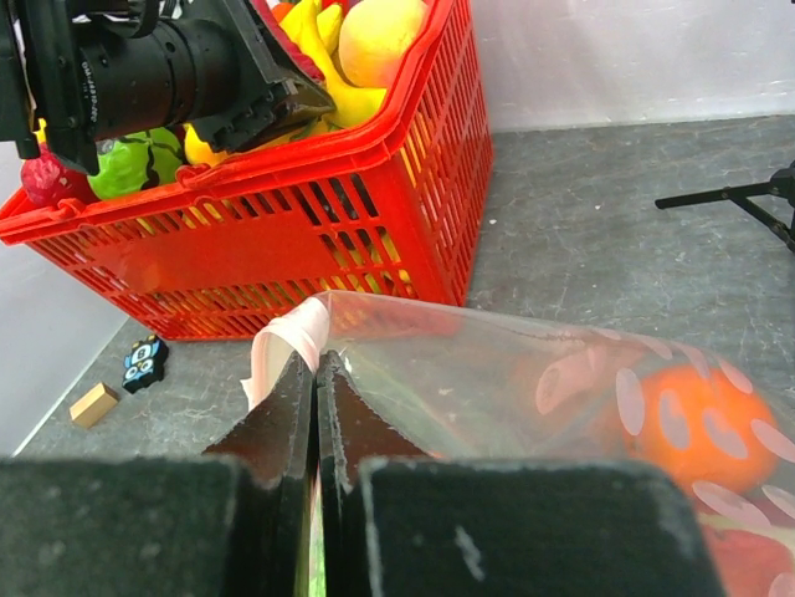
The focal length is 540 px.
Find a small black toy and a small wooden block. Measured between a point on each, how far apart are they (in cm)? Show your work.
Small black toy: at (147, 360), depth ≈ 64.8 cm
Small wooden block: at (98, 401), depth ≈ 63.9 cm
Gap in the image plane ≈ 7.3 cm
Depth gap = 64.8 − 63.9 = 0.9 cm
Straight-line distance = √(gap in the image plane² + depth gap²) = √(7.3² + 0.9²) = 7.4 cm
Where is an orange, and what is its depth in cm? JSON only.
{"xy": [717, 454], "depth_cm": 29.9}
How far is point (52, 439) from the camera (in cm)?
66.6
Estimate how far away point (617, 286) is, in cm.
44.1
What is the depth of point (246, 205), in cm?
39.4
